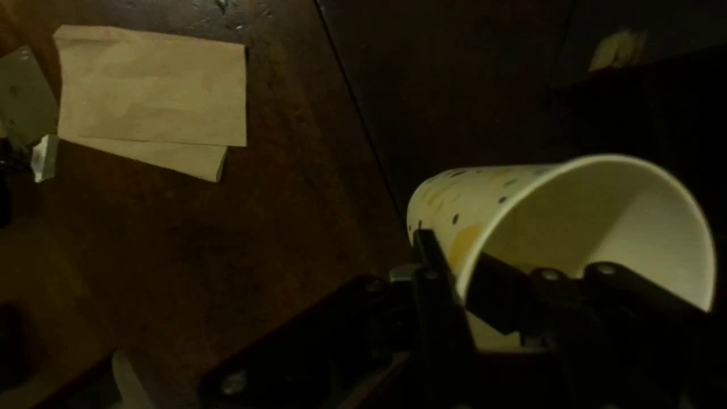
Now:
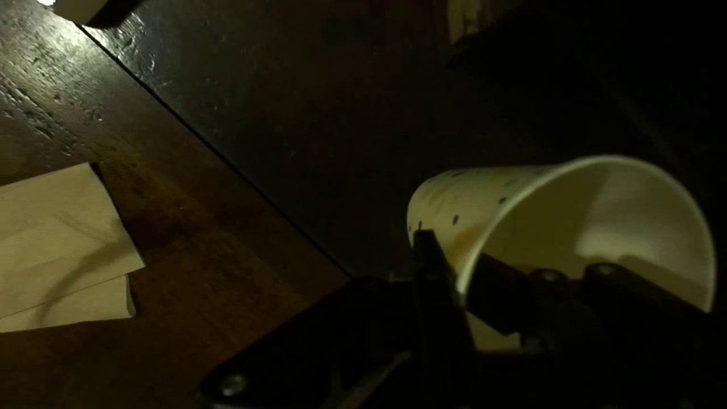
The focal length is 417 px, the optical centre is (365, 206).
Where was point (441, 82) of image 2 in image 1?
[543, 102]
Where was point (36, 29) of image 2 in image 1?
out of view
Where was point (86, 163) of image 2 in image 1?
[241, 45]
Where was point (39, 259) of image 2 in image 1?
[165, 104]
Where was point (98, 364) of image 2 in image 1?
[167, 209]
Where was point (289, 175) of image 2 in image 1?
[394, 123]
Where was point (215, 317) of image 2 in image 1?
[280, 211]
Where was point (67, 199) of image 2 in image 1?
[211, 67]
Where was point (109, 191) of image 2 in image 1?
[248, 75]
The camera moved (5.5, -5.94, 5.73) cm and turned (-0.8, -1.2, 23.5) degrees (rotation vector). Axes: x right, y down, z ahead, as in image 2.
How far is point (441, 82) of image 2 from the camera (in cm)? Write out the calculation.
Same point in image 1: (543, 102)
Lens distortion: small
With the camera's turn undone = (543, 102) rotated by (0.8, 1.2, -23.5) degrees = (496, 30)
Disparity in x = 496 - 441 = 55 px
Pixels from centre = 496 - 365 = 131 px
Depth = (focal length * move right - pixels from centre * move ahead) / disparity = (417 * 5.5 - 131 * 5.73) / 55 = (2293.5 - 750.63) / 55 = 1542.87 / 55 = 28.1 cm
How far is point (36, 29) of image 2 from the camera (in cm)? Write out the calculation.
Same point in image 1: out of view, so can't triangulate
Depth by eye ≈ 28.2 cm
